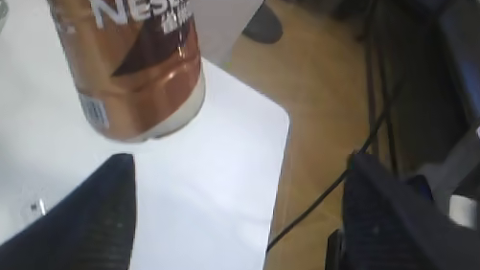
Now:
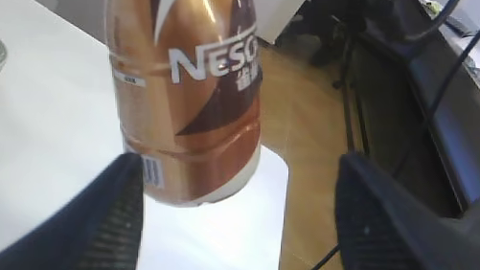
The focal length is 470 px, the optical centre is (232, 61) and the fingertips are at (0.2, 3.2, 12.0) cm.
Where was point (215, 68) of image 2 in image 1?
[136, 12]
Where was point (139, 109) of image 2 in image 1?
[77, 55]
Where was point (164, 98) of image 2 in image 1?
[93, 42]
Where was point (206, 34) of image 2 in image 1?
out of view
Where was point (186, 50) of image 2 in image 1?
out of view
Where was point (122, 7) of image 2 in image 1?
out of view
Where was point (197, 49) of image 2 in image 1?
out of view
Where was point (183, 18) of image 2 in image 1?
out of view
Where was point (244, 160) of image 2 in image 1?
[183, 97]
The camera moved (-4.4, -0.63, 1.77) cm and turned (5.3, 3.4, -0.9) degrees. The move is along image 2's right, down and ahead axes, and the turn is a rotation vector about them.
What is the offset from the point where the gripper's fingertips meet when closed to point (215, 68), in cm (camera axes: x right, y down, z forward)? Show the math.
In image 1: (136, 12)
Lens distortion: small
With the camera's turn undone = (136, 12) rotated by (-5.3, -3.4, 0.9) degrees = (108, 54)
Shift in x = 108 - 215 = -107 px
Pixels from centre = 108 - 232 = -124 px
Depth = (focal length * move right - pixels from centre * move ahead) / shift = (470 * (-4.4) - (-124) * 1.77) / (-107) = (-2068 - (-219.48)) / (-107) = -1848.52 / (-107) = 17.3 cm
Right of the camera = (x - centre x) * depth / focal length = (215 - 232) * 17.3 / 470 = -0.6 cm
Down from the camera = (y - centre y) * depth / focal length = (68 - 61) * 17.3 / 470 = 0.3 cm
Offset = (right, down, depth) - fingertips = (-0.6, 0.3, 17.3) - (0.2, 3.2, 12.0) = (-0.8, -2.9, 5.3) cm
Would closing now pinch that exact spot? no
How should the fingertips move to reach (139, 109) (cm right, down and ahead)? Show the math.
In image 1: (77, 55)
Lens distortion: small
With the camera's turn undone = (77, 55) rotated by (-5.3, -3.4, 0.9) degrees = (45, 96)
Shift in x = 45 - 139 = -94 px
Pixels from centre = 45 - 232 = -187 px
Depth = (focal length * move right - pixels from centre * move ahead) / shift = (470 * (-4.4) - (-187) * 1.77) / (-94) = (-2068 - (-330.99)) / (-94) = -1737.01 / (-94) = 18.5 cm
Right of the camera = (x - centre x) * depth / focal length = (139 - 232) * 18.5 / 470 = -3.7 cm
Down from the camera = (y - centre y) * depth / focal length = (109 - 61) * 18.5 / 470 = 1.9 cm
Offset = (right, down, depth) - fingertips = (-3.7, 1.9, 18.5) - (0.2, 3.2, 12.0) = (-3.9, -1.3, 6.5) cm
Would closing now pinch that exact spot? no
